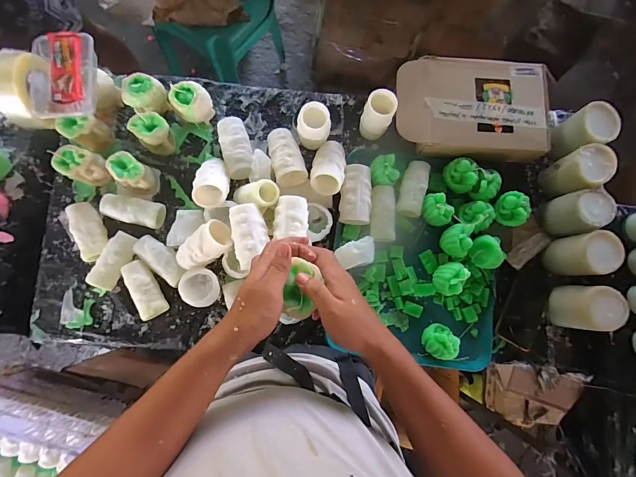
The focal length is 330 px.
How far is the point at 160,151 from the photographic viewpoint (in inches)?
28.49

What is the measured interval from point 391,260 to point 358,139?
0.934ft

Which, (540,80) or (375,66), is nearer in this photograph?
(540,80)

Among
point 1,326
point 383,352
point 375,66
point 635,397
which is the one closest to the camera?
point 383,352

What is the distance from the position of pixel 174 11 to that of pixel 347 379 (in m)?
1.087

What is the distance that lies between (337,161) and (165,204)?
373 mm

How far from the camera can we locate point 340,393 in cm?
45.1

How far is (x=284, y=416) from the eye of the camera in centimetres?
34.5

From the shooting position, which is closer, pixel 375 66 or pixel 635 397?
pixel 635 397

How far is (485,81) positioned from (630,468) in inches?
32.12

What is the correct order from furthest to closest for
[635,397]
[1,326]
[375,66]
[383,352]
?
[375,66] → [1,326] → [635,397] → [383,352]

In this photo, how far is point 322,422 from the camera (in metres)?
0.343

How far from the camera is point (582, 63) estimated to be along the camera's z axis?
4.649ft

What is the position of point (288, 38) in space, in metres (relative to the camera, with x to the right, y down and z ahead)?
(-0.131, -0.891, 1.502)

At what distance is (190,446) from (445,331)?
0.513 m

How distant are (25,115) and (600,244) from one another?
3.562 feet

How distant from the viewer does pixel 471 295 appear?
0.694 m

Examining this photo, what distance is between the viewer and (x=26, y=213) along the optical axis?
27.40 inches

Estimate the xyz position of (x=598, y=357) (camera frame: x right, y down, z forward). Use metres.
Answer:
(0.558, 0.236, 0.656)

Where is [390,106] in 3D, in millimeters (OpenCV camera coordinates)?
(142, -259, 657)

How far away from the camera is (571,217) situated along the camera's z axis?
64.2cm

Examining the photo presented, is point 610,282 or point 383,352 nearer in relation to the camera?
point 383,352

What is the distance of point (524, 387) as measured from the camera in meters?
0.976
